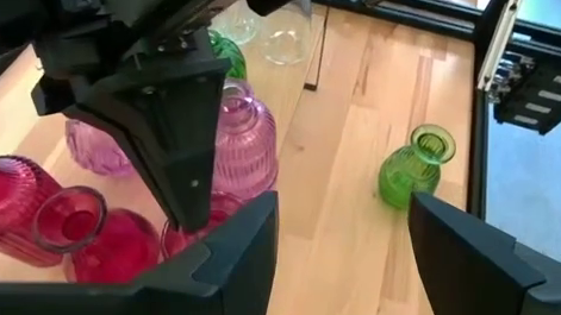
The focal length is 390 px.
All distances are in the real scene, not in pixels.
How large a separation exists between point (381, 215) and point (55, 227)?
1.248 feet

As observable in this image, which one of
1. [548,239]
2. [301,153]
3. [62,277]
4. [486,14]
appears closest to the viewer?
[62,277]

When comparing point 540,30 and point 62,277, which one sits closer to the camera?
point 62,277

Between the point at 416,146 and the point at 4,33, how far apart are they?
1.199ft

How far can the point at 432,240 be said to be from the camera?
0.089m

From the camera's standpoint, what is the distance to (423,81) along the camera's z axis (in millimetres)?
621

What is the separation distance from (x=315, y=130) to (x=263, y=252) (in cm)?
49.3

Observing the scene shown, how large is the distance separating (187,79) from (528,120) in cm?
81.9

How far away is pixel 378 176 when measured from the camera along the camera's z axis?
0.508 m

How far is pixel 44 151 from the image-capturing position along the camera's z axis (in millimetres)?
547

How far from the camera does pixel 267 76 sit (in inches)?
24.26

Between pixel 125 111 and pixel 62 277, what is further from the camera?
pixel 62 277

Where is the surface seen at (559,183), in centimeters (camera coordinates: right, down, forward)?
(108.6, 10.3, 142.3)

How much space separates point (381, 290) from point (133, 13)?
43.3cm

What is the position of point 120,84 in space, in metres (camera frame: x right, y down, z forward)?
(-0.064, -0.029, 0.157)

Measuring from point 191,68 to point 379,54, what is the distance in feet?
1.785

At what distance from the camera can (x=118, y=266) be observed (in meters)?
0.280

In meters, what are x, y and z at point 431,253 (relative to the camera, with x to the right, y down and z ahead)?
(0.036, 0.023, 0.090)

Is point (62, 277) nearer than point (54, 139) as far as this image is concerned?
Yes

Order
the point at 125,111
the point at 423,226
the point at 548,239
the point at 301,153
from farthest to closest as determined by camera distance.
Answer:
the point at 548,239
the point at 301,153
the point at 125,111
the point at 423,226

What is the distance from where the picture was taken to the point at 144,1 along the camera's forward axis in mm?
120

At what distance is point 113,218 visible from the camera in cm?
28.3

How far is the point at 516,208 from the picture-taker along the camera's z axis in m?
1.372
